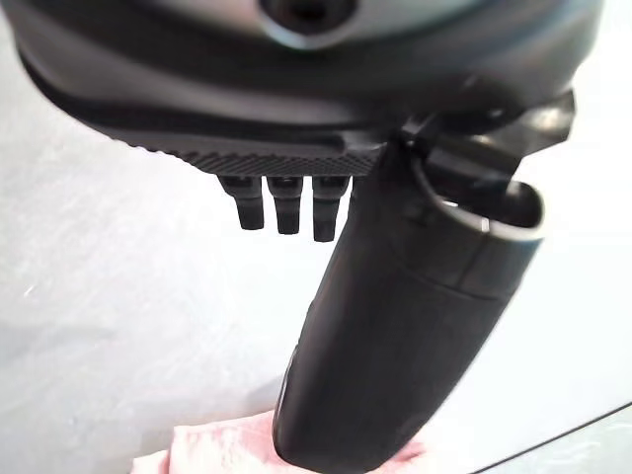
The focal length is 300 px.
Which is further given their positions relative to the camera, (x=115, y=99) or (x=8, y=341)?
(x=8, y=341)

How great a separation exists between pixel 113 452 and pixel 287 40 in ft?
1.839

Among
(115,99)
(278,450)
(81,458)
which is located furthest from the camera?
(81,458)

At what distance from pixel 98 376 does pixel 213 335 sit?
16.4 cm

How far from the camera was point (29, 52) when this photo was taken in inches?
1.89

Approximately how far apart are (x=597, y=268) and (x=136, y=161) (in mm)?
744

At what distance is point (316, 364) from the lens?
0.070 meters

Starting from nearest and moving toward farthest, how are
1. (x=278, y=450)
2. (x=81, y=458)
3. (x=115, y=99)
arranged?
1. (x=115, y=99)
2. (x=278, y=450)
3. (x=81, y=458)

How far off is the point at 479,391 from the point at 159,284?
1.601 feet

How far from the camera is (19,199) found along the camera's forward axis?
1.432ft

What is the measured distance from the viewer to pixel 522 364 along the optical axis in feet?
1.412

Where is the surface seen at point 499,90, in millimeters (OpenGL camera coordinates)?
(26, 22, -42)

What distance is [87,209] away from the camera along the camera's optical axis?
449mm

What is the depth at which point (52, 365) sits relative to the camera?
0.415 m

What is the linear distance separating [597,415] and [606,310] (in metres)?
0.157

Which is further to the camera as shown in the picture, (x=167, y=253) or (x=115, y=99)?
(x=167, y=253)

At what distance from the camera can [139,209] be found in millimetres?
459

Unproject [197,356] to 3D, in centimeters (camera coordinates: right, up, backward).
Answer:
(-17.7, -16.3, -44.4)

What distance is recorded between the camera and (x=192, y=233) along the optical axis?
18.34 inches

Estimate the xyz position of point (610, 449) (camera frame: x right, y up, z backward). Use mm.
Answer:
(439, -303, -432)

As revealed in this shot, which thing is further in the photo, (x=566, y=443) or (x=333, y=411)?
(x=566, y=443)

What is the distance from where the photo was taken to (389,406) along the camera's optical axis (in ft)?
0.208

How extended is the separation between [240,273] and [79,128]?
1.100ft
